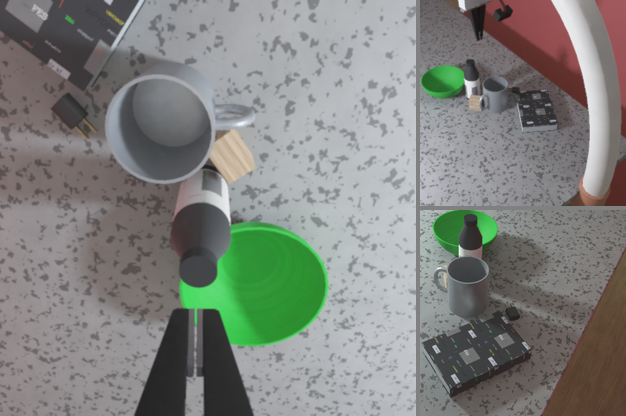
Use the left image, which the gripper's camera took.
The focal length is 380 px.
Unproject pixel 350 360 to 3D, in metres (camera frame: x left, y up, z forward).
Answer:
(-0.210, -0.226, 0.565)

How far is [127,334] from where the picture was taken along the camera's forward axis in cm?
55.2

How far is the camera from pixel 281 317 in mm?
482

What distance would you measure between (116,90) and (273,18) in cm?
17.3

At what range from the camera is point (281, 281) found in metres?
0.49

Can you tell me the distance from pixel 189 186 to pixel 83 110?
0.463 ft

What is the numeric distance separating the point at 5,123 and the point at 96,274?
0.22 meters

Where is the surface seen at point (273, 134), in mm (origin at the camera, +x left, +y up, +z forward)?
(-72, 81, 418)

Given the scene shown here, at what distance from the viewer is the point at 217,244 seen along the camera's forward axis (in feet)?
1.03

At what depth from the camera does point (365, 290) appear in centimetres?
50.8

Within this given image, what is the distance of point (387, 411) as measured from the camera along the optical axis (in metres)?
0.61

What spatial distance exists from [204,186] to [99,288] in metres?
0.24

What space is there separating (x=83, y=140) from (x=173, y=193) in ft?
0.39

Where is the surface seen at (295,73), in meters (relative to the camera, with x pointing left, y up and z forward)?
(-0.089, 0.138, 0.390)

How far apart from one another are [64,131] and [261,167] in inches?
8.85

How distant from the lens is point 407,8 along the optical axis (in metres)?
0.36

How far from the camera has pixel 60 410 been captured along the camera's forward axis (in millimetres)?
628

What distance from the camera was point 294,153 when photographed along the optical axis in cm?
42.7
